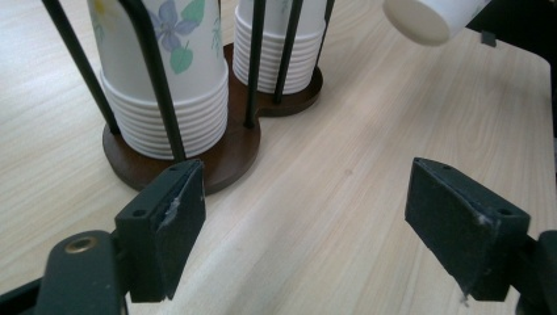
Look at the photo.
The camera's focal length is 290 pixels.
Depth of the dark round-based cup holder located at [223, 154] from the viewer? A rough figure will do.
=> Approx. 20 cm
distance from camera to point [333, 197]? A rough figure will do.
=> Approx. 20 cm
